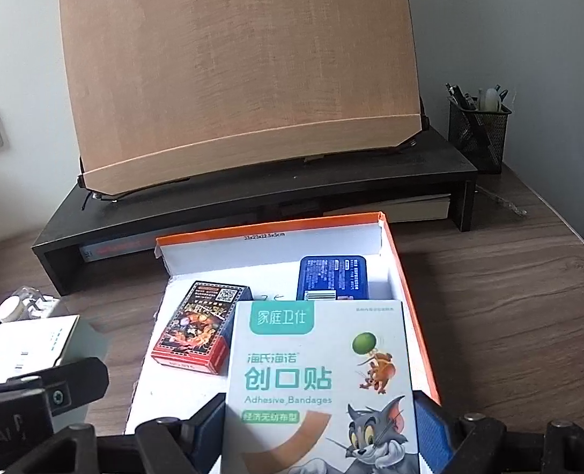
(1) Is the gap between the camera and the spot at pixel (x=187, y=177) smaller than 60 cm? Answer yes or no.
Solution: yes
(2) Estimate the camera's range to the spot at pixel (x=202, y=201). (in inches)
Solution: 15.4 in.
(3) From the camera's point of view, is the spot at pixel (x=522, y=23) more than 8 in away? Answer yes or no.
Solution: yes
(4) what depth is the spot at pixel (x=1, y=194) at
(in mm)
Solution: Somewhere near 565 mm.
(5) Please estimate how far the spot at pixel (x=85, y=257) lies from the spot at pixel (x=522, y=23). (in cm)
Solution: About 70.8 cm.
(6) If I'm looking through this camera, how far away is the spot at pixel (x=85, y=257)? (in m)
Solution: 0.469 m, roughly.
